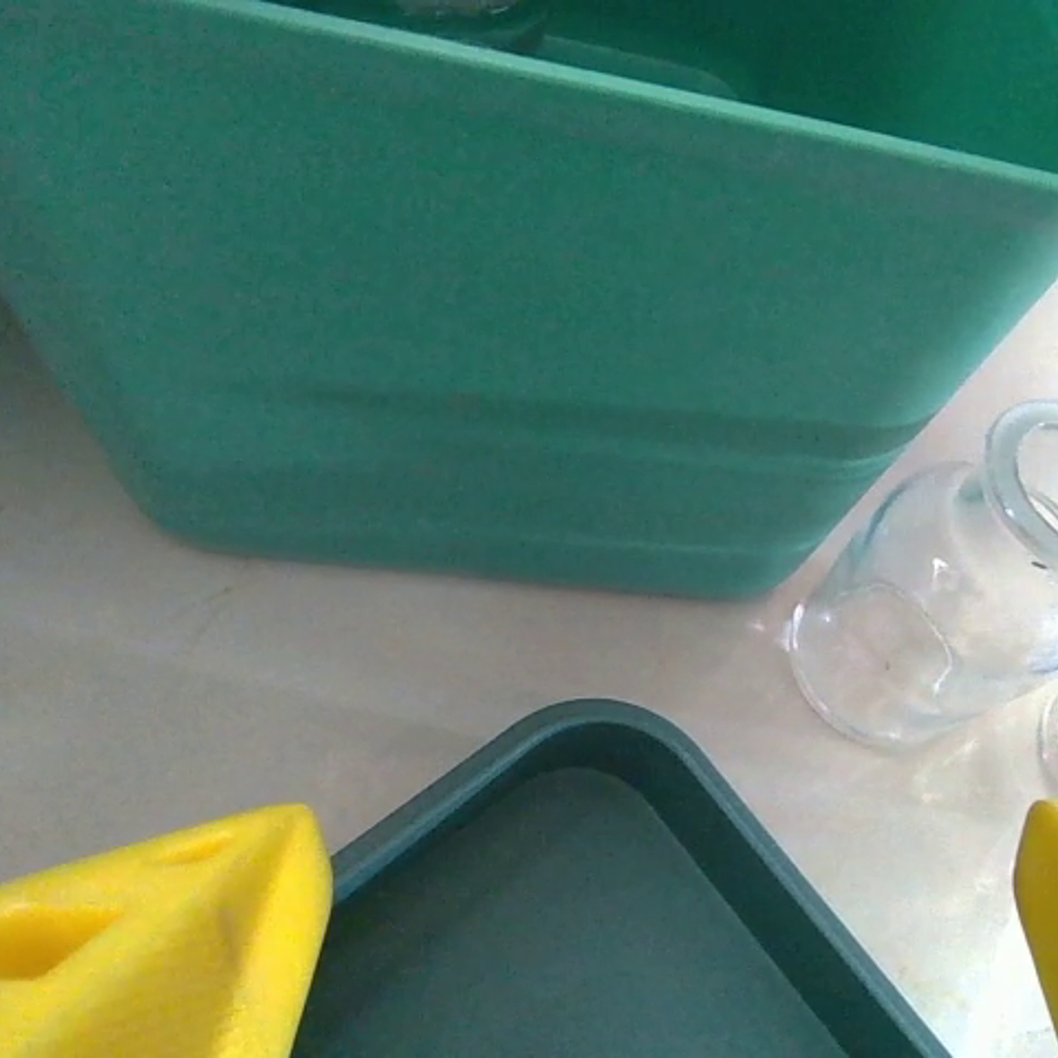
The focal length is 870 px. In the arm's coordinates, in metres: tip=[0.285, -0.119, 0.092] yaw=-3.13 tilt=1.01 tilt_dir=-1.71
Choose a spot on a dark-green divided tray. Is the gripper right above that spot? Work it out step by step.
Dark-green divided tray: at (580, 898)
Going straight down, the gripper lands at: (579, 933)
Gap right in the image: about 0.000 m
Gap up in the image: about 0.006 m
Image right, in the arm's axes = (cos(yaw), sin(yaw)) = (cos(-3.13), sin(-3.13)) = (-1.000, -0.012)
Image up, in the arm's axes = (-sin(yaw), cos(yaw)) = (0.012, -1.000)
Move = gap right * image right + gap up * image up = 0.000 * (-1.000, -0.012) + 0.006 * (0.012, -1.000) = (0.000, -0.006) m
Target = tip + move = (0.285, -0.119) + (0.000, -0.006) = (0.285, -0.125) m
Length of the move = sqrt(0.000^2 + (-0.006)^2) = 0.006 m
Lined up (within 0.02 m)? 0.006 < 0.02, so yes
